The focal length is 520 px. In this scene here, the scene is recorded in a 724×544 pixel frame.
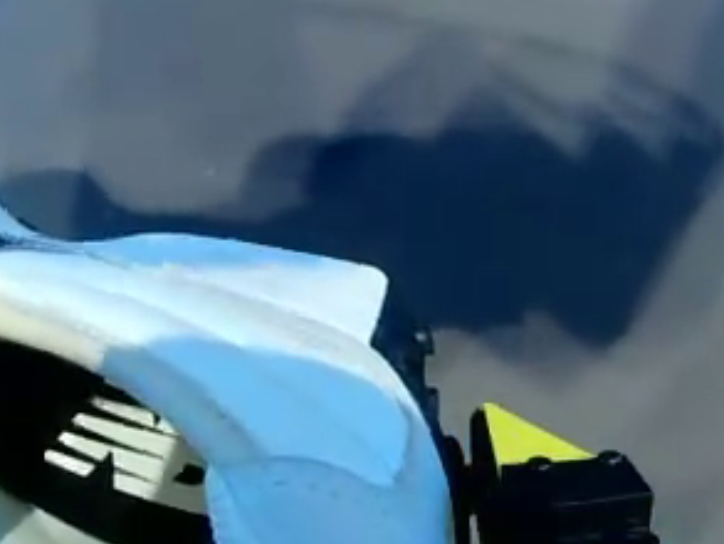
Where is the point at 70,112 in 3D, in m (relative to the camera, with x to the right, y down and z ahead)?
(-0.167, -0.082, 0.252)

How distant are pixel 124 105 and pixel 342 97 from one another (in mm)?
119

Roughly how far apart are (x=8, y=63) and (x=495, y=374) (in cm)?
33.8

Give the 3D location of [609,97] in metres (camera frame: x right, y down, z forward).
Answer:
(0.133, -0.093, 0.248)

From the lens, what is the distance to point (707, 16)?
241 millimetres

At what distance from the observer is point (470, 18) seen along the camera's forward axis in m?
0.24

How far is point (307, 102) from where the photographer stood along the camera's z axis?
0.822 ft

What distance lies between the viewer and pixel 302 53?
0.813ft

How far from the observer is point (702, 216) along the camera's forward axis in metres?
0.25

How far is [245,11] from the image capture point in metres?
0.25

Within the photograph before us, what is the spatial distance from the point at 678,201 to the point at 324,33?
0.21 metres

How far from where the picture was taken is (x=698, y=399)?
265 mm

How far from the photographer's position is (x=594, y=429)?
267mm

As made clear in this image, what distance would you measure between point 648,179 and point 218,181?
22.9cm

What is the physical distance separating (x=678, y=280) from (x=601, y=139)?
94mm

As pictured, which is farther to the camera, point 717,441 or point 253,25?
point 717,441

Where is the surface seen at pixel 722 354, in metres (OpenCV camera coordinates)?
(0.217, 0.058, 0.262)

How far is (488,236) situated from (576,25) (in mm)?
127

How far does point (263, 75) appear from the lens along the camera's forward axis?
0.818ft
